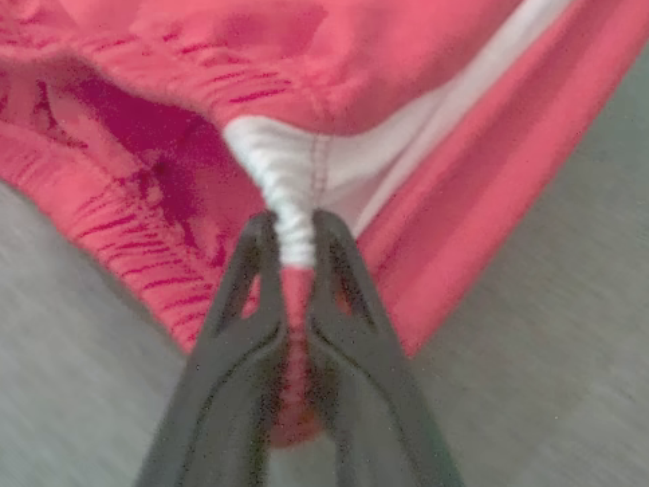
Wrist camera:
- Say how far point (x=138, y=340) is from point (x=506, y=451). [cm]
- 9cm.
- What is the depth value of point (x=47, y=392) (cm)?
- 14cm.
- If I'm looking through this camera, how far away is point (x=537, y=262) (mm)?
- 197mm.
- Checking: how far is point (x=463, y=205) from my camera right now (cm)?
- 16cm.
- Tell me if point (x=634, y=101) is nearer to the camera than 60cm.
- Yes.
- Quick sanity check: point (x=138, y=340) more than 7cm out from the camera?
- Yes.
